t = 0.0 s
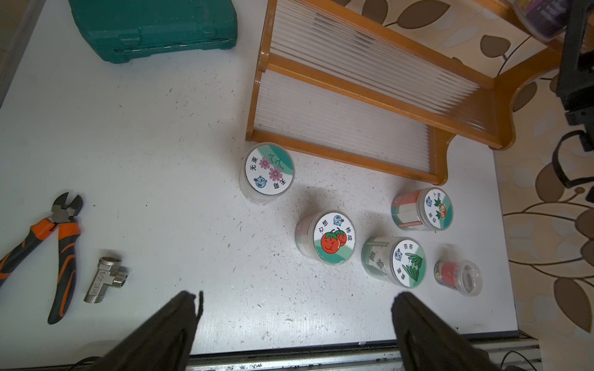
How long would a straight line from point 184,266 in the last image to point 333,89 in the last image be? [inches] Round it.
14 inches
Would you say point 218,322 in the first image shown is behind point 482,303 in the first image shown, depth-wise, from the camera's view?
no
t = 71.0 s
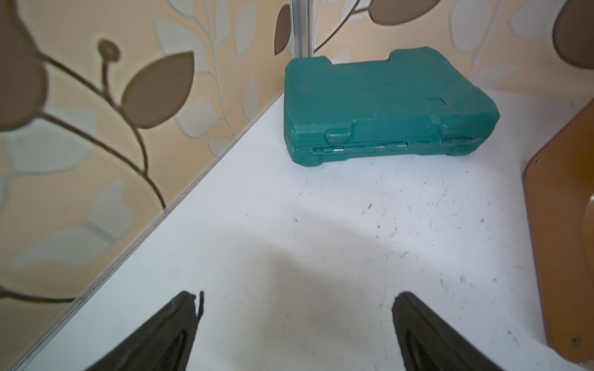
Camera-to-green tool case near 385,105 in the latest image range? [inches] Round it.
10 inches
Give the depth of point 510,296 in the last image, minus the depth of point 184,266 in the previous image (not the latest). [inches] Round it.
-7 inches
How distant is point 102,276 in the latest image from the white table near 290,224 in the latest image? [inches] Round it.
9 inches
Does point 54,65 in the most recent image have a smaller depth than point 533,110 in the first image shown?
yes
